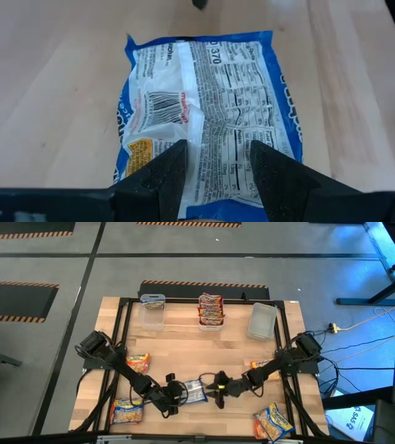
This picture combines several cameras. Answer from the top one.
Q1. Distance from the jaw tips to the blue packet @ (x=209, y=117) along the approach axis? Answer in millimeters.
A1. 18 mm

